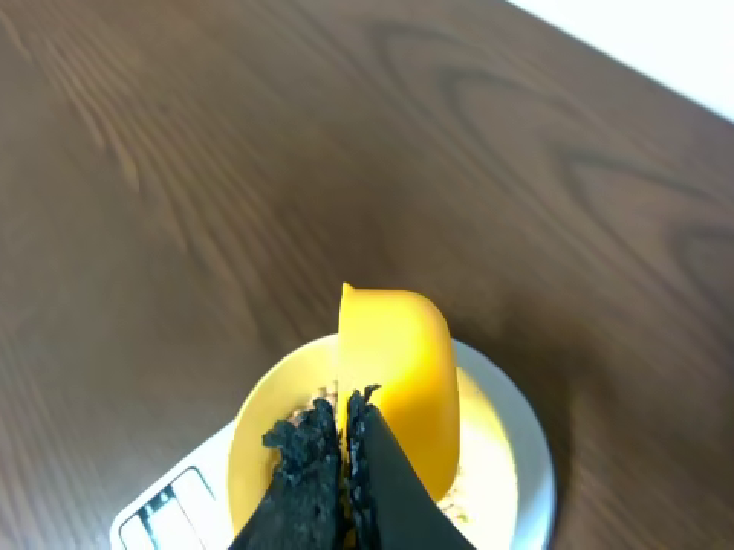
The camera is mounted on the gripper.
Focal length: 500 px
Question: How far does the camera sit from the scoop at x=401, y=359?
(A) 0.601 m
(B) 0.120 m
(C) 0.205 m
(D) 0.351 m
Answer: B

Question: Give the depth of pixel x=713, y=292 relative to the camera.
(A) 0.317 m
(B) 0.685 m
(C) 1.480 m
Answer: A

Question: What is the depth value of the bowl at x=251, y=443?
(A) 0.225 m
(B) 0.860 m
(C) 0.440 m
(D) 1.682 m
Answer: A

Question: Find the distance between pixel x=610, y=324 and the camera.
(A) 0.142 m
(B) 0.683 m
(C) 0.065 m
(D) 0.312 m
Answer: D

